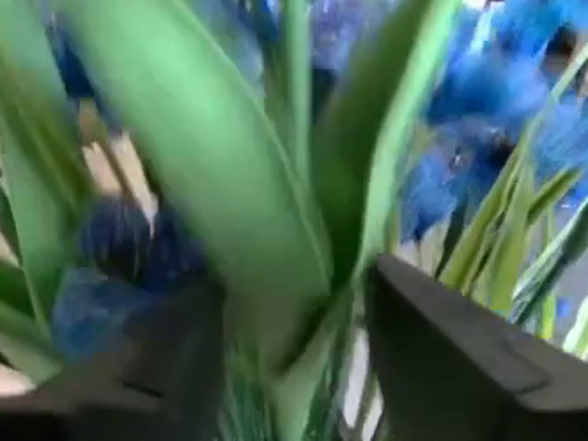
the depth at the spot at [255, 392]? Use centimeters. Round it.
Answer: roughly 10 centimeters
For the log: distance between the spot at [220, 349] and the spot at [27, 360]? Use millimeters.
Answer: roughly 37 millimeters
